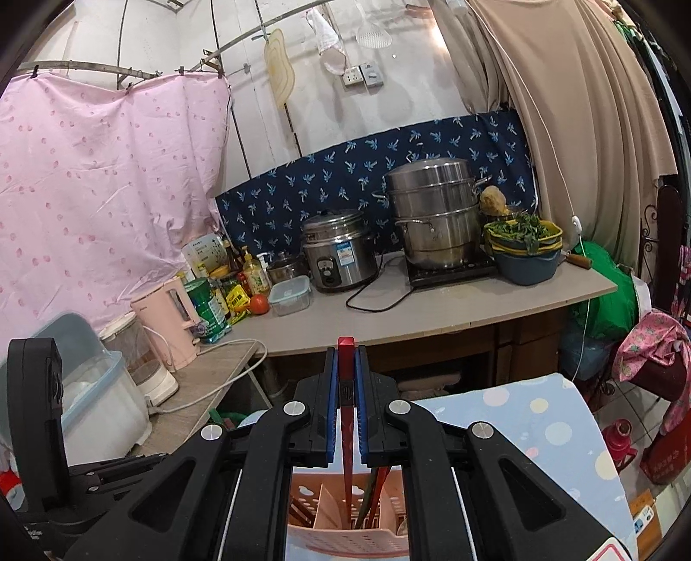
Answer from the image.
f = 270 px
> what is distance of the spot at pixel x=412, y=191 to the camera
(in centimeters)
approximately 69.2 centimeters
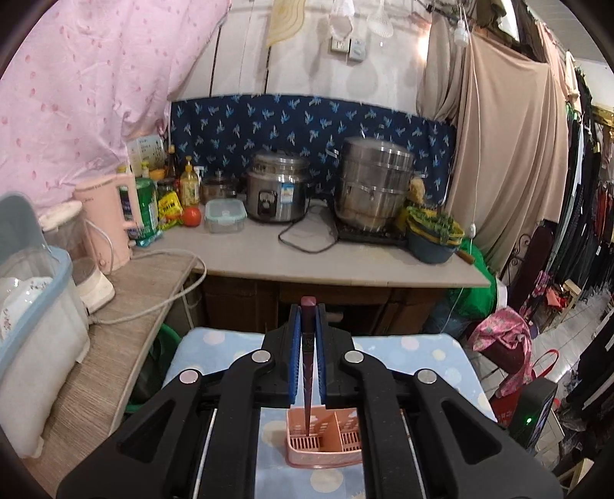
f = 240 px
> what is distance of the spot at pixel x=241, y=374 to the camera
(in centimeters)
approximately 6.8 centimeters
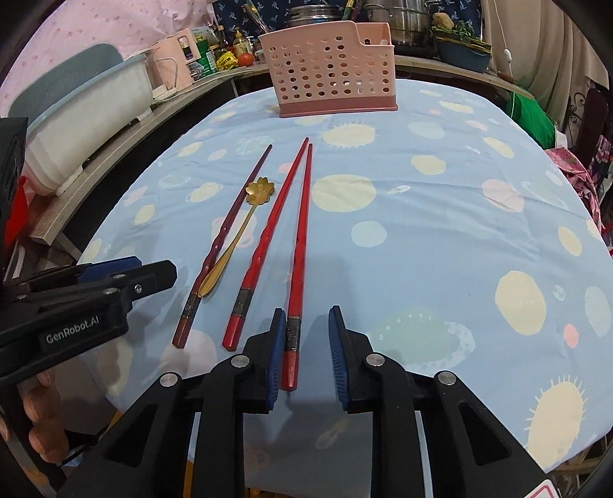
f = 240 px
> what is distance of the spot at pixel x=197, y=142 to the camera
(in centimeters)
approximately 33.8 centimeters
